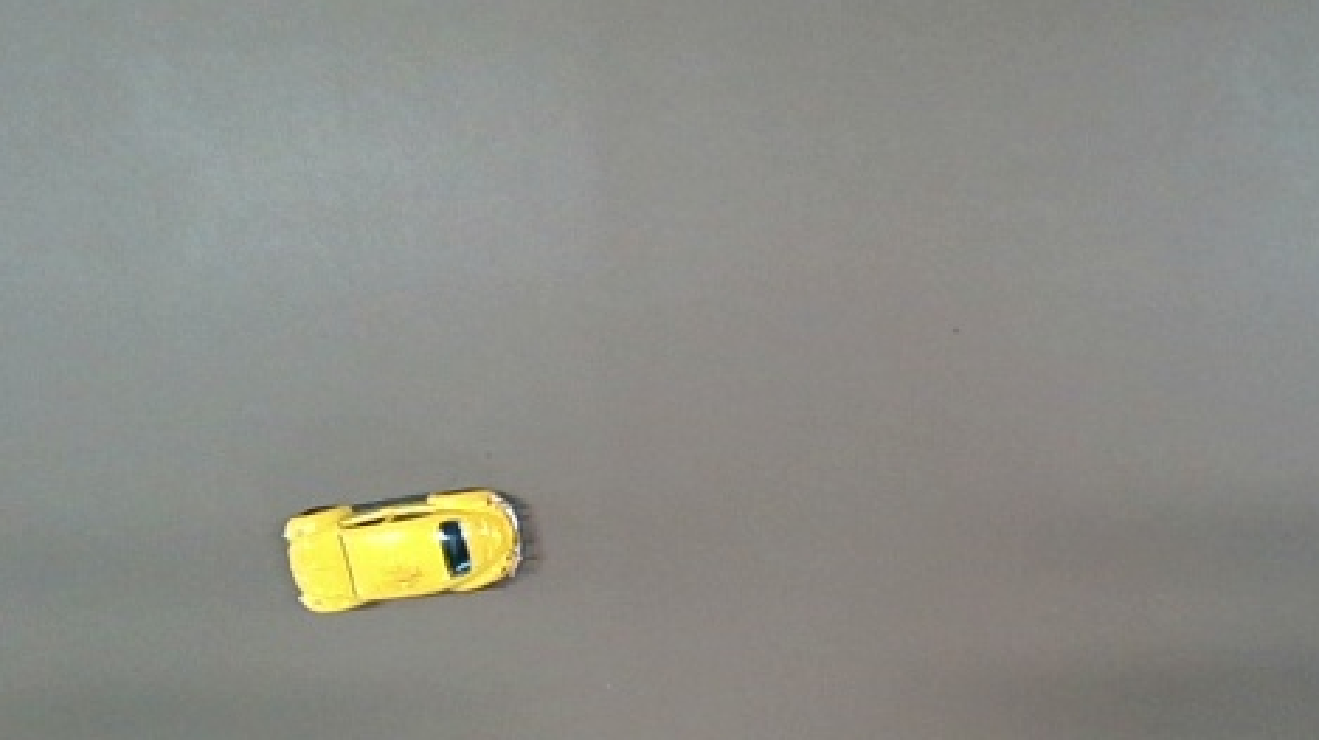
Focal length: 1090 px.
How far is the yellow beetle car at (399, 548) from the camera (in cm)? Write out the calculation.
True size ≈ 10.7 cm
Edges: (292, 565), (520, 529)
Apparent size = √((520 - 292)² + (565 - 529)²) = 231 px
Distance from the camera = focal length × true size / apparent size = 1090 × 10.7 / 231 = 50.5 cm
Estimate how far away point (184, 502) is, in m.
0.520
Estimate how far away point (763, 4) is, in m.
0.473
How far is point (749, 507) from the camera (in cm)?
51.9
